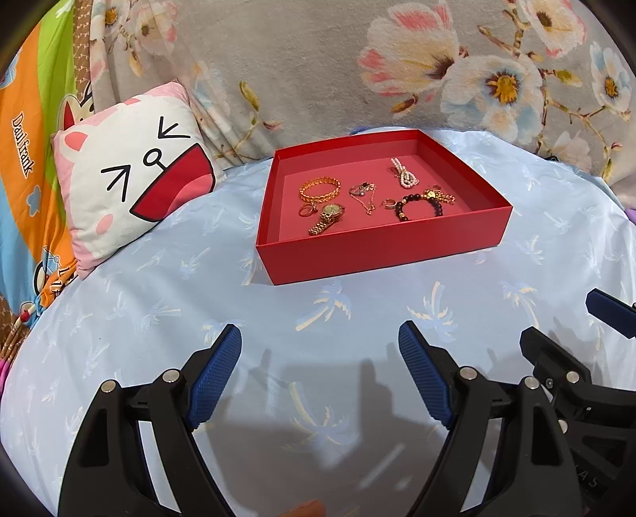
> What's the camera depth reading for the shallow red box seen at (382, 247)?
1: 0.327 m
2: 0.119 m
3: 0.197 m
3
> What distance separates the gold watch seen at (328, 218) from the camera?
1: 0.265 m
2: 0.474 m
1
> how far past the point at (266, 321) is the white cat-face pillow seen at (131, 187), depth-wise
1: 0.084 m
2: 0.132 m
2
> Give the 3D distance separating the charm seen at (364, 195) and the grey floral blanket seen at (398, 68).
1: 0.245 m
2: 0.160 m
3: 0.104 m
1
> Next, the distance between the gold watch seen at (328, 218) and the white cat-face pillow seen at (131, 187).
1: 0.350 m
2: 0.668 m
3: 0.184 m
1
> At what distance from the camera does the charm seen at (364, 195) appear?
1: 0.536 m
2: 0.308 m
2
